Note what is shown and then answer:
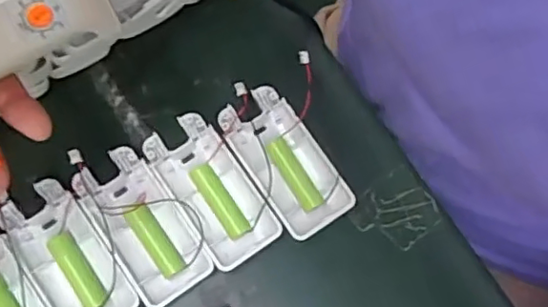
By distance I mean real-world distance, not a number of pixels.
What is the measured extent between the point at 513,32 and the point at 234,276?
0.678 ft

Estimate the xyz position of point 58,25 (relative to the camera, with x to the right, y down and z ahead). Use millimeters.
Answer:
(-82, -49, 229)

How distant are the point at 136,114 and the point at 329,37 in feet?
0.853

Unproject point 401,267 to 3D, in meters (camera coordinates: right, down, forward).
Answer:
(0.079, 0.071, 0.355)

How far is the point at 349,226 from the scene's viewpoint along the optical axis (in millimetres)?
360

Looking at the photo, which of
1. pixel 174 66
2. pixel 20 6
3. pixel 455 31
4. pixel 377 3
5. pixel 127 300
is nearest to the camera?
pixel 20 6

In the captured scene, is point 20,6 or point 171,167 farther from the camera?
point 171,167

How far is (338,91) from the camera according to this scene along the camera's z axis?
380 millimetres

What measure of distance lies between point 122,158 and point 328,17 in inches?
11.91

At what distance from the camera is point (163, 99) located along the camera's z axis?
38.0 cm

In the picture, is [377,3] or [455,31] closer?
[455,31]

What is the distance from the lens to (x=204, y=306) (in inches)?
13.64

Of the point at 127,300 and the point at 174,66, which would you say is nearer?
the point at 127,300

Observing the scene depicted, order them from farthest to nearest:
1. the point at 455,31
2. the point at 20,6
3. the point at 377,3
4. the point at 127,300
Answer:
1. the point at 127,300
2. the point at 377,3
3. the point at 455,31
4. the point at 20,6

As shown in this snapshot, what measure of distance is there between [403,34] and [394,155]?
96 mm

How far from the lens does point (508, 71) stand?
25.2cm

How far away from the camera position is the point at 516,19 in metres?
0.236

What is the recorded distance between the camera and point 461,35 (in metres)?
0.262

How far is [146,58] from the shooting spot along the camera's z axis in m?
0.384

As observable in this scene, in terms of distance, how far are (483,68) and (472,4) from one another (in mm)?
30

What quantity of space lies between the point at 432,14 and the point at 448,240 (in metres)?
0.152

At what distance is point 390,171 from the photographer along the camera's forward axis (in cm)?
36.9

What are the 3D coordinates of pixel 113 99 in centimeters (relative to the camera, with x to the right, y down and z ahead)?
(-10.2, -3.4, 37.7)
